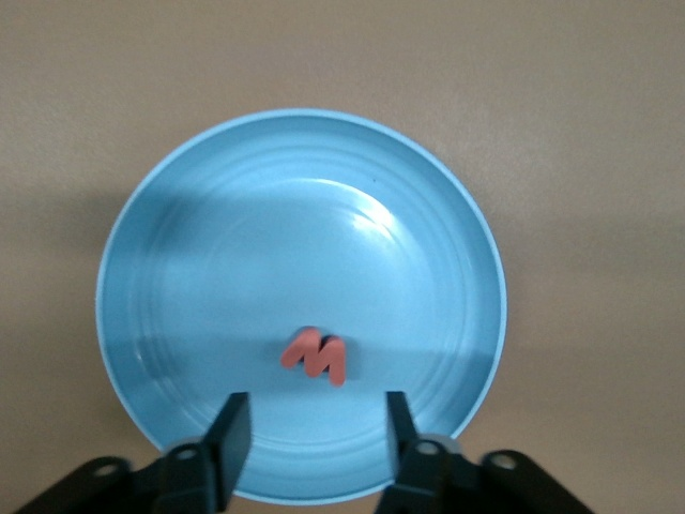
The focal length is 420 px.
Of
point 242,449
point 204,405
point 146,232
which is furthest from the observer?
point 204,405

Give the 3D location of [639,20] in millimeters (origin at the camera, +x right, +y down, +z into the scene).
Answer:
(150, -121, 210)

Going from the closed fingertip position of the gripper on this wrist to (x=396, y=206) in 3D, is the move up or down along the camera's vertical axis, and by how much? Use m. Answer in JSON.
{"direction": "up", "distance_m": 0.086}

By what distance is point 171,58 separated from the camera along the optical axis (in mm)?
204

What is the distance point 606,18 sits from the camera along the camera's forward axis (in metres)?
0.209

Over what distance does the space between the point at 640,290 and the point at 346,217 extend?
171 mm

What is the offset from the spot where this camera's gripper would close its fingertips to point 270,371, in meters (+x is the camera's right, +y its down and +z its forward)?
(-0.029, 0.001, 0.058)

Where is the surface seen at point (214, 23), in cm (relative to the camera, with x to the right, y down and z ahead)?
(-6.4, -11.6, 20.3)

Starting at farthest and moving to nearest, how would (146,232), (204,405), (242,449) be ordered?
(204,405)
(146,232)
(242,449)

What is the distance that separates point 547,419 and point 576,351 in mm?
43

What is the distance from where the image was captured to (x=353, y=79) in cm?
20.9

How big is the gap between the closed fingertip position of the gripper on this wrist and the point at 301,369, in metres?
0.060

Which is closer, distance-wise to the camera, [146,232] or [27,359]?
[146,232]

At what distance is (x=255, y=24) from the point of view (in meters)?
0.203

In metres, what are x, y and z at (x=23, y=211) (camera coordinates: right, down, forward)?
(-0.167, -0.024, 0.212)

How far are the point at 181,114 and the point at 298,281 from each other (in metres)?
0.103

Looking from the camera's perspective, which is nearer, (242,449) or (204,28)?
(242,449)

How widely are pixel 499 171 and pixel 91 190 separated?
21.3 cm

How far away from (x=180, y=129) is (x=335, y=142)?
0.081 meters

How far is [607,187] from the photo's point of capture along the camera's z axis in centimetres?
22.1

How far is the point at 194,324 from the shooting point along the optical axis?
8.50 inches

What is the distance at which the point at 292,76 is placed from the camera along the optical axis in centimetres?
20.8

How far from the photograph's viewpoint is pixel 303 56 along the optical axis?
0.206 metres

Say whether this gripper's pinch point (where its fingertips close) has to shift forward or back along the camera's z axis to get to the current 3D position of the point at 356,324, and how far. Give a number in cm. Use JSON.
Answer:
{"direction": "forward", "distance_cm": 5.7}

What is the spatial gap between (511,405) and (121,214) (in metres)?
0.229

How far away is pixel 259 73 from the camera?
207 millimetres

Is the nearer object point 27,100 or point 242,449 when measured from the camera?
point 242,449
